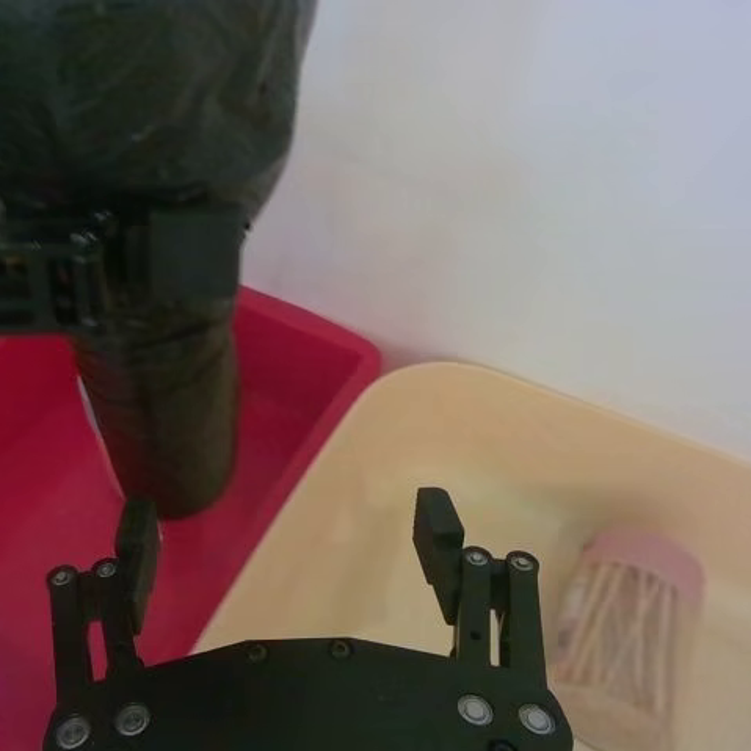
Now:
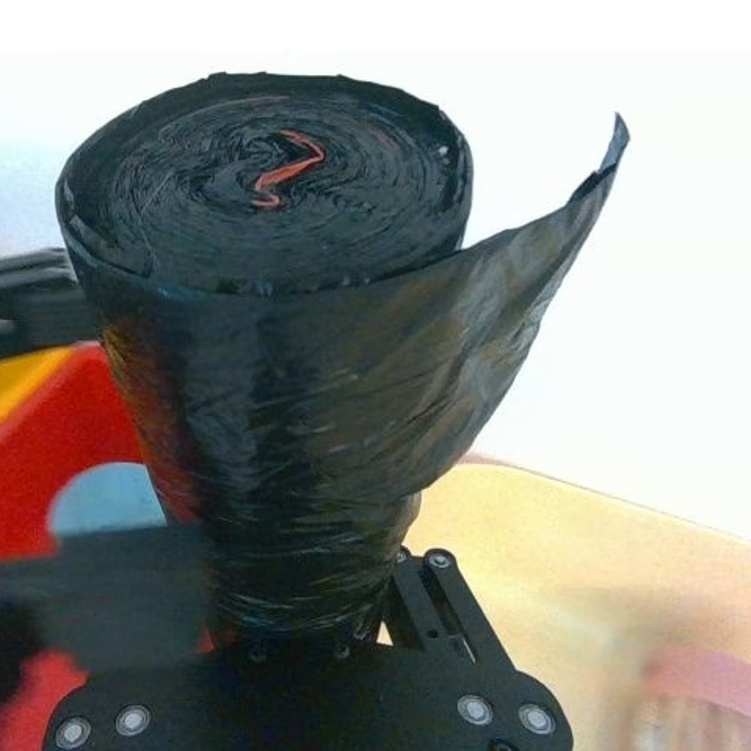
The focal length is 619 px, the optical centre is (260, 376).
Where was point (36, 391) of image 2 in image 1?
hidden
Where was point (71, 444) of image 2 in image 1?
hidden
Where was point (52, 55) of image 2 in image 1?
out of view
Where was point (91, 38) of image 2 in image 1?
out of view
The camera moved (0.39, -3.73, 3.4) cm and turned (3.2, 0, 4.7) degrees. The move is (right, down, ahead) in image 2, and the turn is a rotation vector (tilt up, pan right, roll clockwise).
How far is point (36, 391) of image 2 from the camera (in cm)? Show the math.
Same point in image 1: hidden, so can't triangulate
Depth: about 31.2 cm
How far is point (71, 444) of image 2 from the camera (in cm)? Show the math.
Same point in image 1: hidden, so can't triangulate
Depth: about 33.5 cm
